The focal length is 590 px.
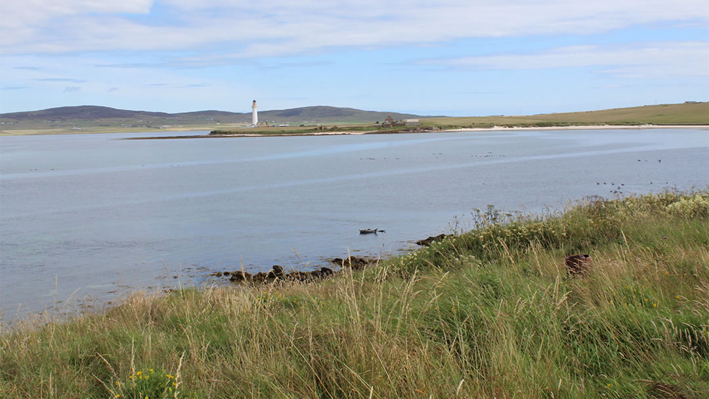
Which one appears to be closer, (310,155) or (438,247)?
(438,247)

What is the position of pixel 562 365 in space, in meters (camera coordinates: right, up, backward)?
(1.49, -1.19, -4.24)

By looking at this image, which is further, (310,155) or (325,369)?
(310,155)

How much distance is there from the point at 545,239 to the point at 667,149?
53.4 metres

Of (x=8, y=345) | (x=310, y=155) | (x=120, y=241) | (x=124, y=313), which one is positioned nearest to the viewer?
(x=8, y=345)

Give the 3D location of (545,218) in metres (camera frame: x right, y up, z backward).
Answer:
(4.52, -0.44, -14.05)

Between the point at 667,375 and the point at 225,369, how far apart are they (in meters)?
3.17

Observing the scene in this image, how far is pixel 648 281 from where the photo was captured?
5.81 meters

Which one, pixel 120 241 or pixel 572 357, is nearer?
pixel 572 357

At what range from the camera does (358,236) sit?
1769 cm

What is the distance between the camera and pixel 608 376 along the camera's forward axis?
4.14 metres

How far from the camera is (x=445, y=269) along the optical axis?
9.09 meters

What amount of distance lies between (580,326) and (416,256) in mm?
5787

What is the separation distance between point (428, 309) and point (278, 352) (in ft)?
5.02

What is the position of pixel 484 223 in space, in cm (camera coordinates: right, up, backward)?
(287, -53, -1305)

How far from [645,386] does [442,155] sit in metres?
56.5

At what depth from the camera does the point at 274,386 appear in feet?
13.9

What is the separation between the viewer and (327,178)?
38.9 m

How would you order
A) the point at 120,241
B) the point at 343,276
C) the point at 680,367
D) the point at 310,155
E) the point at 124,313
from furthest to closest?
the point at 310,155
the point at 120,241
the point at 343,276
the point at 124,313
the point at 680,367

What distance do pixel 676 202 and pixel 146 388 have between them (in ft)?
36.6

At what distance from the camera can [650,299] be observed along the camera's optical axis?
5.09 m

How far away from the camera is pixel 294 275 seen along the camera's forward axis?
10.8 m

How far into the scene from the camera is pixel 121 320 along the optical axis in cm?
729
